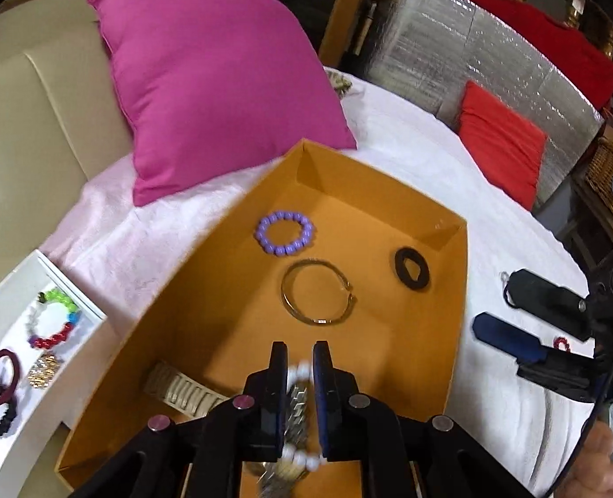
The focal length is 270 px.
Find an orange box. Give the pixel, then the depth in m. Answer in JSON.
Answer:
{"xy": [452, 330], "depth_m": 0.180}

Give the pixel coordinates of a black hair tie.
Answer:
[411,270]

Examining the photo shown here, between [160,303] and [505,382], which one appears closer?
[160,303]

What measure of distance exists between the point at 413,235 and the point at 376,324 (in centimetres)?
12.8

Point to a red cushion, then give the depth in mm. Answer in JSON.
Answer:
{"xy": [501, 139], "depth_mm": 725}

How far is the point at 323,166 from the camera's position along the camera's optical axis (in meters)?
0.290

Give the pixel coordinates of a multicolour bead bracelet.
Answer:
(54, 319)

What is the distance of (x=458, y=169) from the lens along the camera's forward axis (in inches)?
21.40

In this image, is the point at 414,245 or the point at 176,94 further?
the point at 414,245

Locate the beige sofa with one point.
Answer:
(9, 121)

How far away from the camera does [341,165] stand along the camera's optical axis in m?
0.280

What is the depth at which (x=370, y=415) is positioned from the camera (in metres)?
0.068

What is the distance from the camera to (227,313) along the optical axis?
0.665 feet

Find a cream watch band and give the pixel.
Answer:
[182,390]

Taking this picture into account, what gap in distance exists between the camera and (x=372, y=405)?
7.3 cm

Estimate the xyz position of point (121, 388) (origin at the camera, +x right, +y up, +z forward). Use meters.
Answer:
(-0.118, -0.085, 0.126)

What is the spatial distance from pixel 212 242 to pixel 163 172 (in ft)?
0.440

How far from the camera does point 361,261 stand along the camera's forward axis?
262 mm

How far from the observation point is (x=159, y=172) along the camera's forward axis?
0.253 meters

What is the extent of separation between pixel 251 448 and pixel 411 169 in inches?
21.49

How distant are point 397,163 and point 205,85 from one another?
0.398 metres

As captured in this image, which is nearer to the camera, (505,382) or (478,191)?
(505,382)

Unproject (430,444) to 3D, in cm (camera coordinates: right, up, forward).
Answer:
(3.6, -5.4, 5.6)
